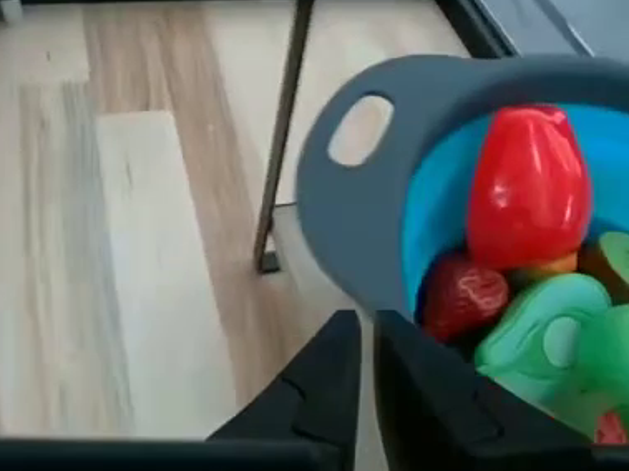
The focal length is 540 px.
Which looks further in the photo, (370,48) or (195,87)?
(370,48)

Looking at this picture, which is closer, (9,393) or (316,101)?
(9,393)

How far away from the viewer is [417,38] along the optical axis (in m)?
0.406

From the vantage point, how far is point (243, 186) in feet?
0.984

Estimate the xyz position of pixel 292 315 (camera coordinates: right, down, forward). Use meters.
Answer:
(-0.010, 0.039, 0.262)

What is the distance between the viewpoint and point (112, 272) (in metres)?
0.258

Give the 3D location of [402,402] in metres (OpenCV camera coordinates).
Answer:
(0.013, 0.025, 0.082)

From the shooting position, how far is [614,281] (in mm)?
197

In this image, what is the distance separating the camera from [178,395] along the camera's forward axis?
0.760ft

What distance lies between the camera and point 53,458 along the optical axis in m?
0.035

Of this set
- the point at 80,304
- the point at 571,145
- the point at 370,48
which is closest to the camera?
the point at 571,145

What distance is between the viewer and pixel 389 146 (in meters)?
0.153

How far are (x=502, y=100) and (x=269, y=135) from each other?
0.165 m

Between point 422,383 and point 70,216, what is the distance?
9.55 inches

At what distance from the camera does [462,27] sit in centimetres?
41.3

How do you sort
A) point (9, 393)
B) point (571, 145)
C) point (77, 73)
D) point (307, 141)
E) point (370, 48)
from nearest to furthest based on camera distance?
1. point (307, 141)
2. point (571, 145)
3. point (9, 393)
4. point (77, 73)
5. point (370, 48)

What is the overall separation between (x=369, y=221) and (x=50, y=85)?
0.260 m

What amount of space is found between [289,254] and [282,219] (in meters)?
0.018

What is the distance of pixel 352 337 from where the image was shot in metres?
0.090

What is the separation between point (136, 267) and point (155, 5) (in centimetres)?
20.9

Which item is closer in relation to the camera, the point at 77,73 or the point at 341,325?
the point at 341,325

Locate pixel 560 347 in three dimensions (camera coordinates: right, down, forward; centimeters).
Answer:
(8.6, 3.9, 18.8)

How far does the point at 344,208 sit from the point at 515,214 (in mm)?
71
